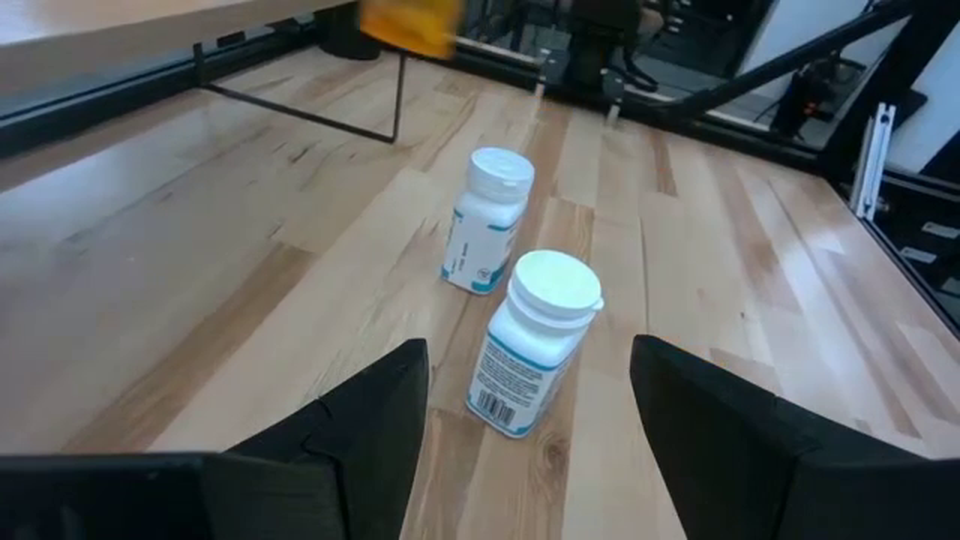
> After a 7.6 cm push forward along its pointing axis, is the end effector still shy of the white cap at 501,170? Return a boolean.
True
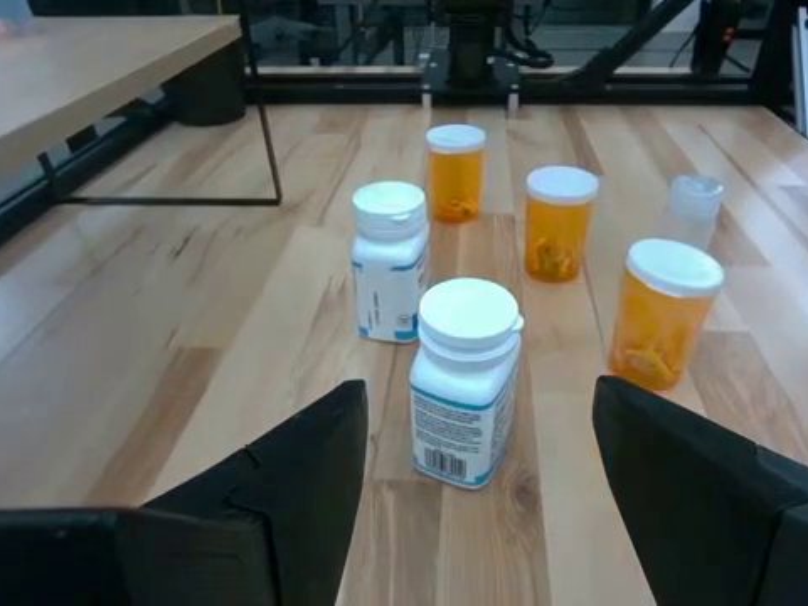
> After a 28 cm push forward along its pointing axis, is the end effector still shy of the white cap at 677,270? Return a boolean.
False
